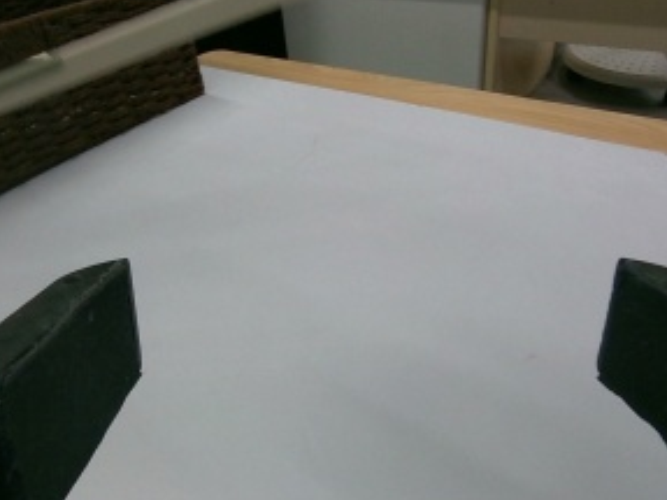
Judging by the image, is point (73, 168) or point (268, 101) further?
point (268, 101)

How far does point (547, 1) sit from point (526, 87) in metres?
0.46

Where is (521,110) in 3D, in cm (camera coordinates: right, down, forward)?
(17.6, -13.1, 47.6)

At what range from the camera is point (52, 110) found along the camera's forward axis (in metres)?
0.43

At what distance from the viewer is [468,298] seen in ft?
0.91

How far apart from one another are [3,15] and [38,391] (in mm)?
698

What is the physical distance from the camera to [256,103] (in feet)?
1.69

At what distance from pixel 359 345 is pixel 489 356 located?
0.210 feet

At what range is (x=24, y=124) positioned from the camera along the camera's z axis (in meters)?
0.41

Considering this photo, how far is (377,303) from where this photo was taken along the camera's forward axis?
0.922ft

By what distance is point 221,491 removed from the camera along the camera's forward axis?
207 mm

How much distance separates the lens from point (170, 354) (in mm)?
267

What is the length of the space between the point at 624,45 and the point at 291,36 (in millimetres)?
1011

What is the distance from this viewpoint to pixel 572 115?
46.0cm

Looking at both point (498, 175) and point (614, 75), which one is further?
point (614, 75)

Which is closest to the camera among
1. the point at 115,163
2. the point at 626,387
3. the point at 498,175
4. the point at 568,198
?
the point at 626,387

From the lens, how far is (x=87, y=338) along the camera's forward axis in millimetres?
78

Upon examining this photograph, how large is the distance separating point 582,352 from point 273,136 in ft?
1.03

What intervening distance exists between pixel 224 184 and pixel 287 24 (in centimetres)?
150.6

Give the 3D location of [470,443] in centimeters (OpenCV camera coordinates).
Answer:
(5.8, 8.1, 21.3)

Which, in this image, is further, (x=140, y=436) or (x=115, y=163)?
(x=115, y=163)

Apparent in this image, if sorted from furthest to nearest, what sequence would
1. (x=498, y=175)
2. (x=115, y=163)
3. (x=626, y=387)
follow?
(x=115, y=163)
(x=498, y=175)
(x=626, y=387)

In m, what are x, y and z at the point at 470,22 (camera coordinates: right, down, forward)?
(0.384, -0.640, 1.417)
